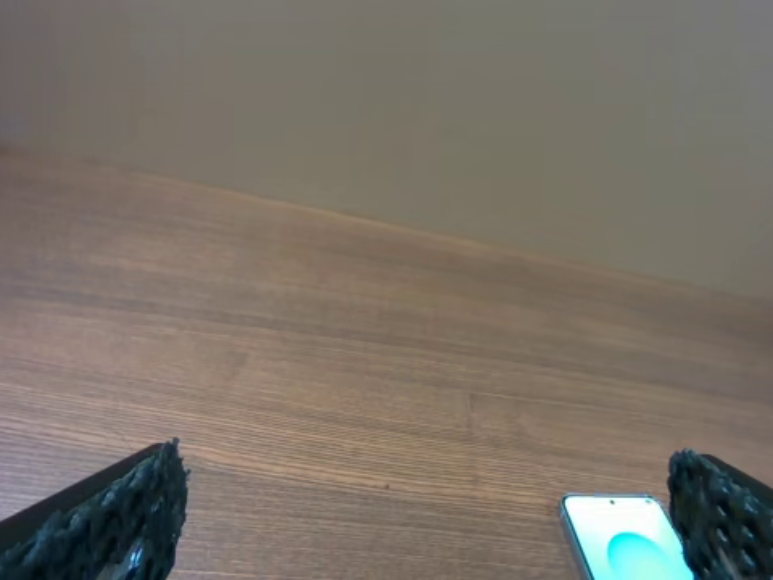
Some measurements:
Operator: Left or right of the claw is the phone?
Robot: I'm going with right.
Operator: My hand camera: how far up or down to the phone from my aim?
Robot: A correction of 0.187 m down.
Operator: Moving forward 0.079 m along where it's aimed, does the hand stay short of the phone? True or false?
Robot: true
